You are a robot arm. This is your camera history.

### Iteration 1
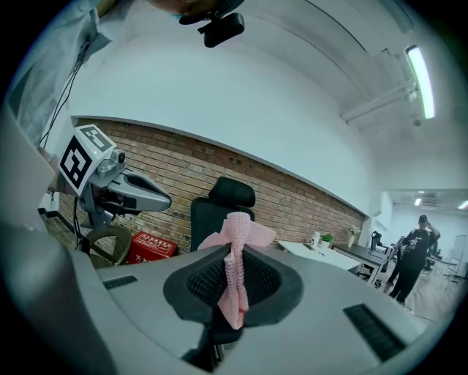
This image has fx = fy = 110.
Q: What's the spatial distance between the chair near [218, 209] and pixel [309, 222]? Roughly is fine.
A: 117 cm.

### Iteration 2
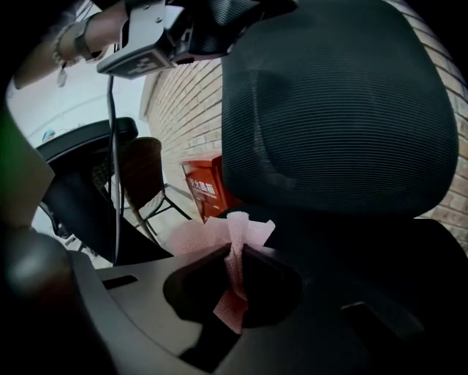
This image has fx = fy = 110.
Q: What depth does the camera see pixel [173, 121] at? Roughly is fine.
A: 85 cm.
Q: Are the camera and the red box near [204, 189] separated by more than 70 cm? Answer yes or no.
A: No.

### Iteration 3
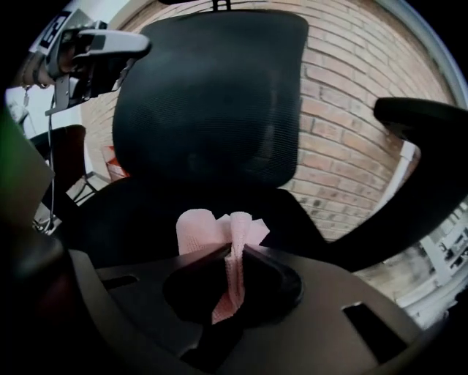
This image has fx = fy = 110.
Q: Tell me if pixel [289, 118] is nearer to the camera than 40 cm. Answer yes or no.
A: Yes.
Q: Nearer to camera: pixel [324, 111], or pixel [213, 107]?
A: Pixel [213, 107].

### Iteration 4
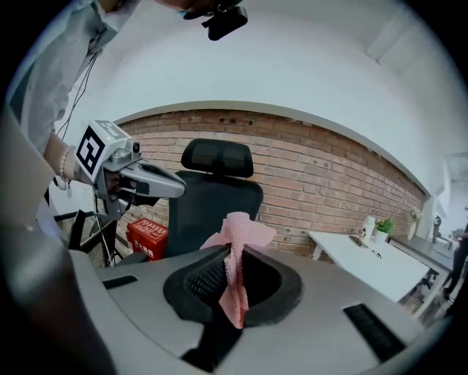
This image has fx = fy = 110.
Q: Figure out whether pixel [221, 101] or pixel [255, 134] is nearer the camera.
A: Pixel [221, 101].
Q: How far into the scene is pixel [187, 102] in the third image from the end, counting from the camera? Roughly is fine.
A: 61 cm.
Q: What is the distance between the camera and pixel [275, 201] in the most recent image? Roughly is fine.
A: 69 cm.
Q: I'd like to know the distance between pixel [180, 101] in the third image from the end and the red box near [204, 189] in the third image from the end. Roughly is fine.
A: 74 cm.
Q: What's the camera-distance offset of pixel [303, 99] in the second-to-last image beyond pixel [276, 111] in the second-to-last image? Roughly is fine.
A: 9 cm.
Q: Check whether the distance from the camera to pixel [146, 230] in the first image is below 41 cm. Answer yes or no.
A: No.
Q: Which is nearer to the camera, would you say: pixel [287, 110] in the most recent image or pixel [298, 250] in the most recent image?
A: Pixel [287, 110] in the most recent image.
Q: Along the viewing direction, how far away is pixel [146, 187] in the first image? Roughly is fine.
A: 16 cm.
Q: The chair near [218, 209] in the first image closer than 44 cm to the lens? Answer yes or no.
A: No.
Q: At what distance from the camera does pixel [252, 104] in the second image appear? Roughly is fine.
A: 12 cm.
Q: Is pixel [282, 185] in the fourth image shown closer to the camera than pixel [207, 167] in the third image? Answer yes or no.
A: No.
